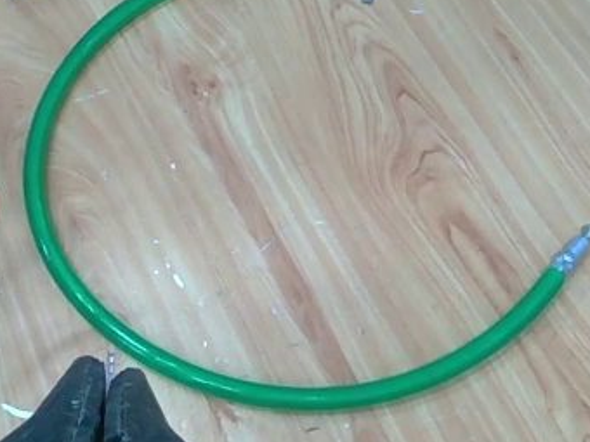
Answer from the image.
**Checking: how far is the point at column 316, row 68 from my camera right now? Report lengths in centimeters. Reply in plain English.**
Looking through the camera, the point at column 316, row 68 is about 46.3cm away.

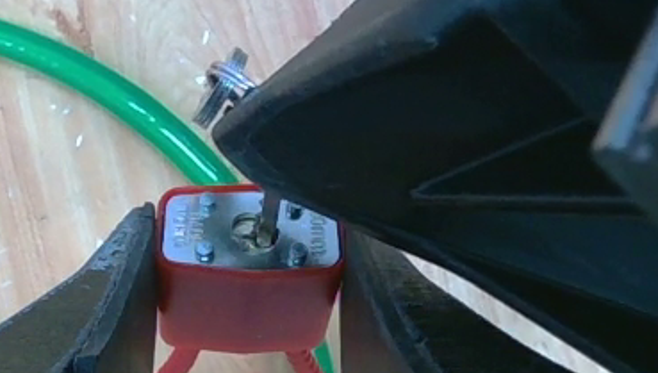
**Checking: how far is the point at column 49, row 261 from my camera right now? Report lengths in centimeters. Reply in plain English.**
Looking through the camera, the point at column 49, row 261 is about 25.3cm away.

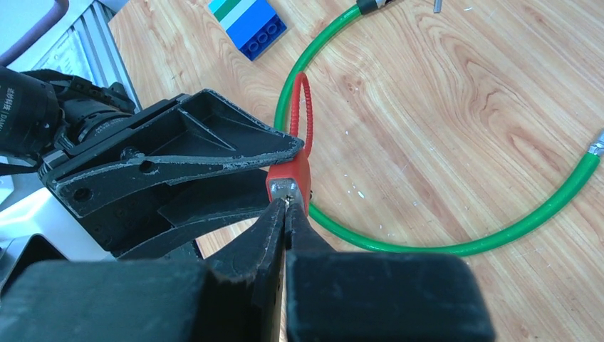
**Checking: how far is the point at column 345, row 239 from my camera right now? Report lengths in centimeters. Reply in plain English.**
Looking through the camera, the point at column 345, row 239 is about 31.4cm away.

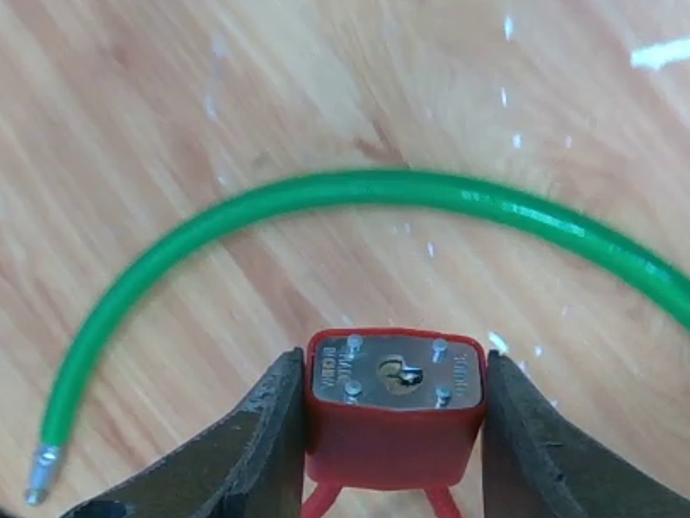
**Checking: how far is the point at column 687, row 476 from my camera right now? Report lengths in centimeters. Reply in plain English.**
Looking through the camera, the point at column 687, row 476 is about 22.1cm away.

